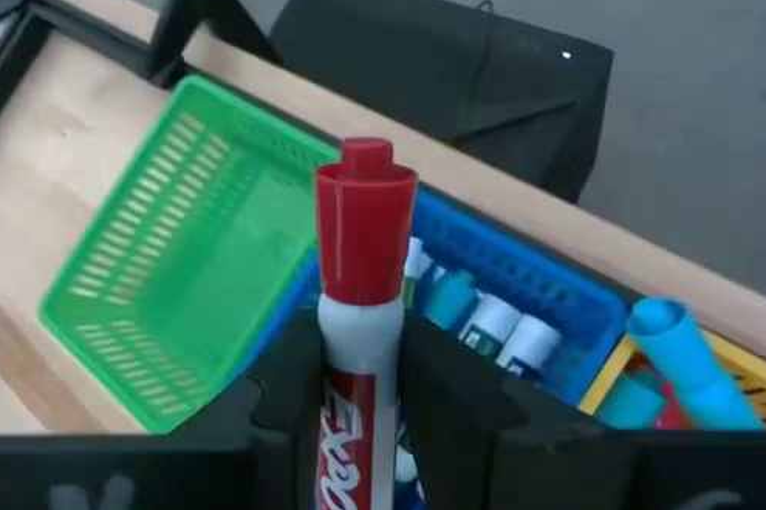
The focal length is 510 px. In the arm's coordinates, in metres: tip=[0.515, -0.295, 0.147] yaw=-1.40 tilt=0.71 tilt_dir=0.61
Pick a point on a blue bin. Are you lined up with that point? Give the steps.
Blue bin: pixel (509, 323)
Where the gripper would land if it went straight down: (358, 326)
Error right in the picture ≈ 0.034 m
Error up in the picture ≈ 0.013 m
Picture right, in the arm's axes = (cos(yaw), sin(yaw)) = (cos(-1.40), sin(-1.40)) = (0.170, -0.985)
Picture up, in the arm's axes = (-sin(yaw), cos(yaw)) = (0.985, 0.170)
Move = error right × picture right + error up × picture up = 0.034 × (0.170, -0.985) + 0.013 × (0.985, 0.170) = (0.019, -0.031) m
Target = tip + move = (0.515, -0.295) + (0.019, -0.031) = (0.534, -0.326) m
Length of the move = √(0.019² + (-0.031)²) = 0.036 m
Lined up (within 0.02 m)? 0.036 ≥ 0.02, so no
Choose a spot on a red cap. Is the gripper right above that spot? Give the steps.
Red cap: pixel (365, 229)
Where the gripper would land if it went straight down: (358, 326)
Error right in the picture ≈ 0.008 m
Error up in the picture ≈ 0.014 m
Picture right, in the arm's axes = (cos(yaw), sin(yaw)) = (cos(-1.40), sin(-1.40)) = (0.170, -0.985)
Picture up, in the arm's axes = (-sin(yaw), cos(yaw)) = (0.985, 0.170)
Move = error right × picture right + error up × picture up = 0.008 × (0.170, -0.985) + 0.014 × (0.985, 0.170) = (0.015, -0.005) m
Target = tip + move = (0.515, -0.295) + (0.015, -0.005) = (0.530, -0.300) m
Length of the move = √(0.015² + (-0.005)²) = 0.016 m
Lined up (within 0.02 m)? 0.016 < 0.02, so yes
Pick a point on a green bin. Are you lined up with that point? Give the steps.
Green bin: pixel (177, 254)
Where the gripper would land if it went straight down: (358, 326)
Error right in the picture ≈ -0.150 m
Error up in the picture ≈ 0.062 m
Picture right, in the arm's axes = (cos(yaw), sin(yaw)) = (cos(-1.40), sin(-1.40)) = (0.170, -0.985)
Picture up, in the arm's axes = (-sin(yaw), cos(yaw)) = (0.985, 0.170)
Move = error right × picture right + error up × picture up = -0.150 × (0.170, -0.985) + 0.062 × (0.985, 0.170) = (0.036, 0.158) m
Target = tip + move = (0.515, -0.295) + (0.036, 0.158) = (0.551, -0.137) m
Length of the move = √(0.036² + 0.158²) = 0.162 m
Lined up (within 0.02 m)? 0.162 ≥ 0.02, so no
